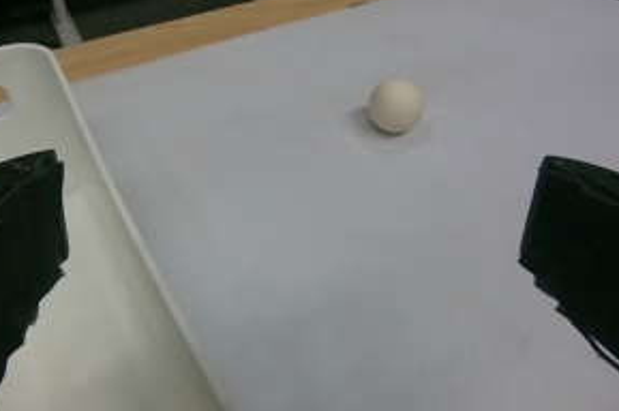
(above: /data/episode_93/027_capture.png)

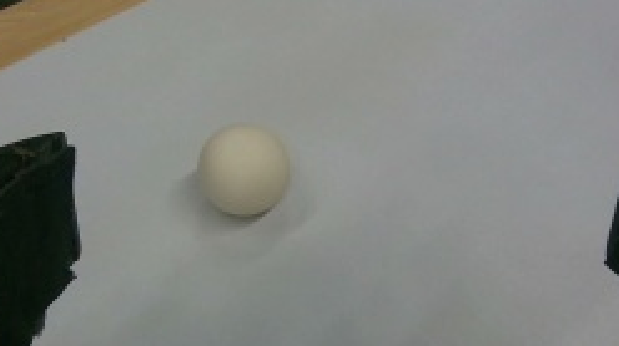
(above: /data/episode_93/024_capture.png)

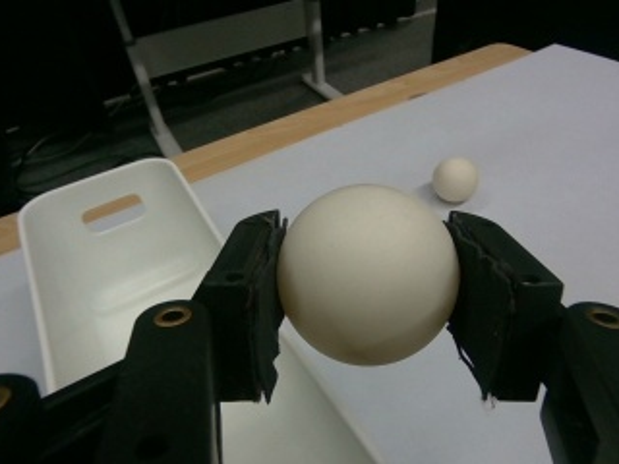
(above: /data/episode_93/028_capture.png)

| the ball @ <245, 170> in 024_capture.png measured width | 39 mm |
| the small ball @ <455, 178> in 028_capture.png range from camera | 359 mm |
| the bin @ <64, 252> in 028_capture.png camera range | 288 mm |
